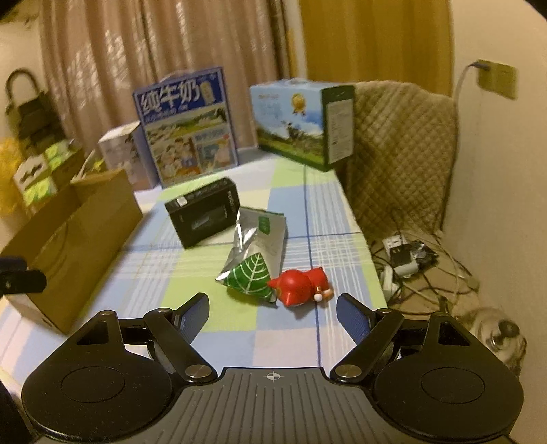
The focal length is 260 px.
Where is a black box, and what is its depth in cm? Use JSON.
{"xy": [200, 213], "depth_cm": 42.7}
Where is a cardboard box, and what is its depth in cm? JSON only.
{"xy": [304, 121], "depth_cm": 55.3}
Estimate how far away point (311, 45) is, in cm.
58.1
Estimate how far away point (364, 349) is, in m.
0.07
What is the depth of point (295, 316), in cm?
31.0
